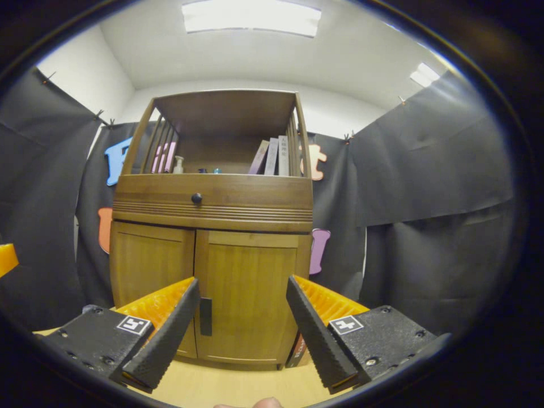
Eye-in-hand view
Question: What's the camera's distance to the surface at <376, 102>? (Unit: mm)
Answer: I'd say 2409 millimetres.

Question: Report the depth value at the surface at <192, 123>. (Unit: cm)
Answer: Close to 76.9 centimetres.

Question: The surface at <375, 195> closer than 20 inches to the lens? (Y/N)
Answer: N

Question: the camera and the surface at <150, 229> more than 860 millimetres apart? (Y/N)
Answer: N

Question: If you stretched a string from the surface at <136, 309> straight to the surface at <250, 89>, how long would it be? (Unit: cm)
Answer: Roughly 80.8 centimetres in a straight line.

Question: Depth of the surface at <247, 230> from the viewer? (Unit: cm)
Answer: The camera is 40.1 centimetres from the surface at <247, 230>.

